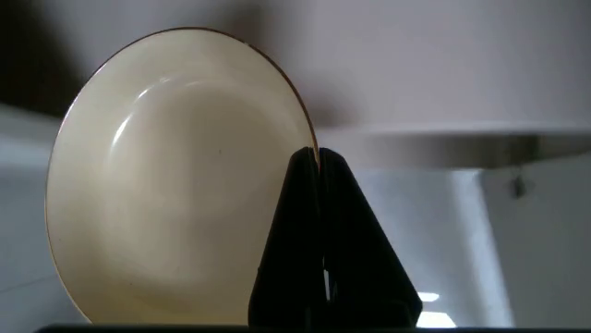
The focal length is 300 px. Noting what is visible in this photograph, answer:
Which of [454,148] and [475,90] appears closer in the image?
[475,90]

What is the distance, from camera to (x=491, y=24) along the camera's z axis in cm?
21.3

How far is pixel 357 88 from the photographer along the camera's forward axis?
0.773ft

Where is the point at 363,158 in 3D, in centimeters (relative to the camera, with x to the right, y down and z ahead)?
(11.5, -1.2, 50.8)

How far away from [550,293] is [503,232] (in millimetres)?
99

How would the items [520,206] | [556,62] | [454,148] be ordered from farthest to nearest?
[454,148]
[520,206]
[556,62]

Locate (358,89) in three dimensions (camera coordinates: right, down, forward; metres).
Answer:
(0.050, -0.060, 0.235)

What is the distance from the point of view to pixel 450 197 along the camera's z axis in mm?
587

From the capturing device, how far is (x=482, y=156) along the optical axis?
1.508ft

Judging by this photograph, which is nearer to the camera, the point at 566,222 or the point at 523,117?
the point at 523,117

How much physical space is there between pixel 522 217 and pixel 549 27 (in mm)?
254

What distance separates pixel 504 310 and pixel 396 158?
351 mm

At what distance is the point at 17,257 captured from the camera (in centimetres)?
56.5

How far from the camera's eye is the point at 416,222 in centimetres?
59.4

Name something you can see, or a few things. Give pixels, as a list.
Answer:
- small bowl [175,166]

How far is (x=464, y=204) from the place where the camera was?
0.58 meters

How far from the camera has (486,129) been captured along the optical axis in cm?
21.5

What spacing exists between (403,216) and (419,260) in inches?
3.46
